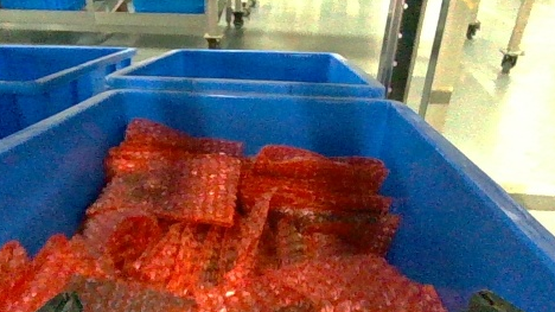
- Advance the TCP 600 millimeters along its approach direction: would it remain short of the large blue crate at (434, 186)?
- nope
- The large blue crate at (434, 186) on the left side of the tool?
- nope
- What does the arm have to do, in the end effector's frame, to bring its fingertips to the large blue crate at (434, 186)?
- right by 154 millimeters; down by 112 millimeters; forward by 258 millimeters
